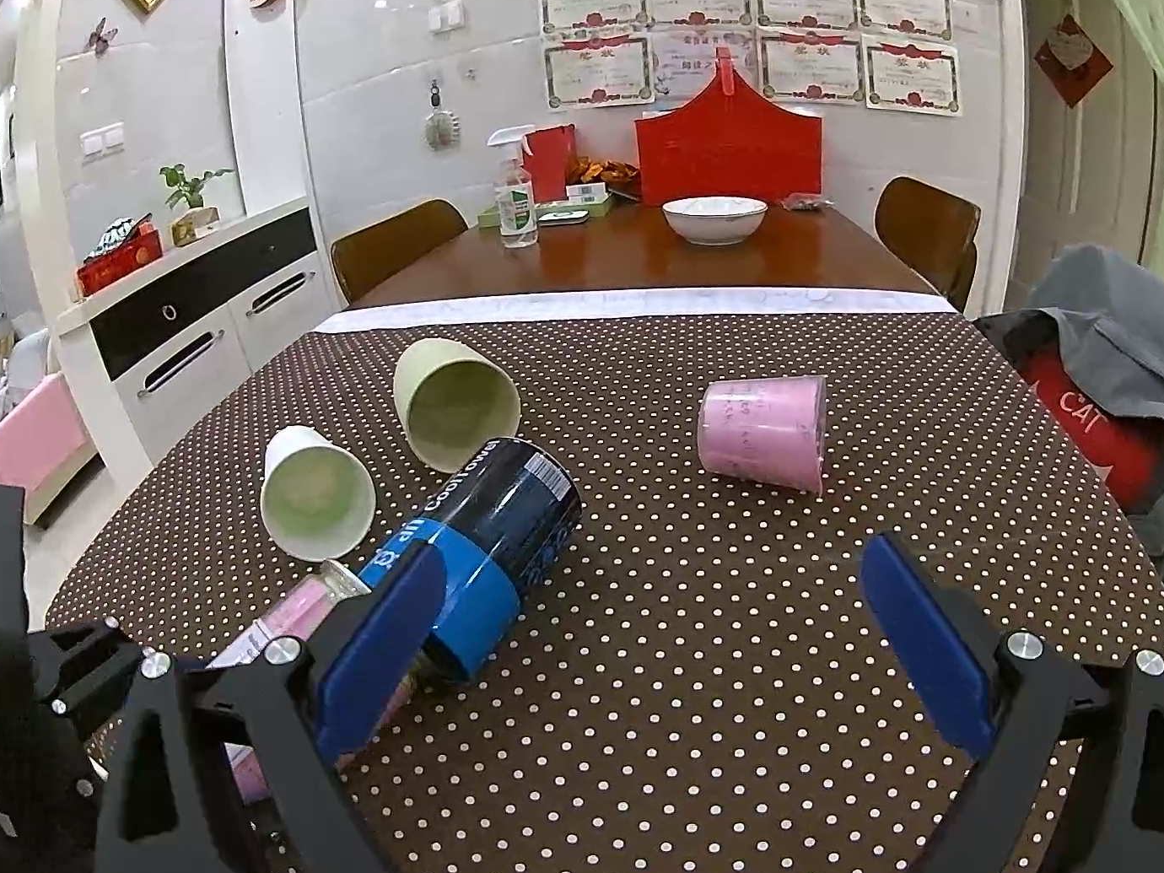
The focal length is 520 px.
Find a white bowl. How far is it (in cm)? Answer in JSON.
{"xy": [714, 219], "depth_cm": 74.3}
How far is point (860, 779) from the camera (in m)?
0.147
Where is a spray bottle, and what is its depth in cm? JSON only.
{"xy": [516, 202], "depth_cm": 83.6}
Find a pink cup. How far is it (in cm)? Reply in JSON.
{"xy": [765, 426], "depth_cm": 27.3}
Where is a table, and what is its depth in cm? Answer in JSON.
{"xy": [735, 759], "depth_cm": 16.4}
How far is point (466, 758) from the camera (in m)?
0.165
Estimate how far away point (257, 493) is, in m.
0.314
